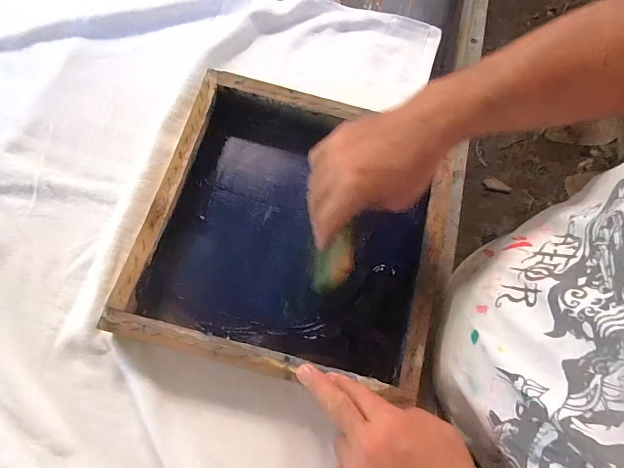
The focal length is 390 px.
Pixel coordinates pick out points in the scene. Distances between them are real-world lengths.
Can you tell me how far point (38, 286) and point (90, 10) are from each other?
0.42 m

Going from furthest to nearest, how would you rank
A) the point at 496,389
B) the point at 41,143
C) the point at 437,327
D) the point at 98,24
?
the point at 98,24
the point at 41,143
the point at 437,327
the point at 496,389

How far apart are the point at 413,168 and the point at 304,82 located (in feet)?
0.99

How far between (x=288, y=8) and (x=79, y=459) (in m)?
0.62

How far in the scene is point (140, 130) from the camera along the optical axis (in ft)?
1.69

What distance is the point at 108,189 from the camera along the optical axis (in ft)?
1.57

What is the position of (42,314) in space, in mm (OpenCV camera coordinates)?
(-301, 90, 427)

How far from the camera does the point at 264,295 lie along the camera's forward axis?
0.45 m

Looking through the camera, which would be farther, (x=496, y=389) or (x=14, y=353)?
(x=14, y=353)

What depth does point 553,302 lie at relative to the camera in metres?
0.29

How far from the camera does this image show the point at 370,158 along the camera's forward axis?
32.7cm

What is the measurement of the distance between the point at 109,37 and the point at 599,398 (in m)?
0.69

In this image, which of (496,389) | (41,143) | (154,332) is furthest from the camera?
(41,143)

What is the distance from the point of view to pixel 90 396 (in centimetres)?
40.4

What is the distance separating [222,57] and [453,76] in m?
0.35

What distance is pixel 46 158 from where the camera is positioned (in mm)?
487

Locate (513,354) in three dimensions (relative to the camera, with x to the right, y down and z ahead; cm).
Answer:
(15.8, 9.5, 30.5)

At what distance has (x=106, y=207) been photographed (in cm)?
46.9

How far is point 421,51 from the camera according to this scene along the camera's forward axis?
589 mm

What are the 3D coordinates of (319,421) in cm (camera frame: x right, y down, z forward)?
(0.8, 20.0, 40.9)

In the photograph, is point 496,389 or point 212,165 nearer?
point 496,389

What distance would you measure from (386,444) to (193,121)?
1.307 feet

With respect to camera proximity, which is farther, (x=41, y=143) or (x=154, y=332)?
(x=41, y=143)
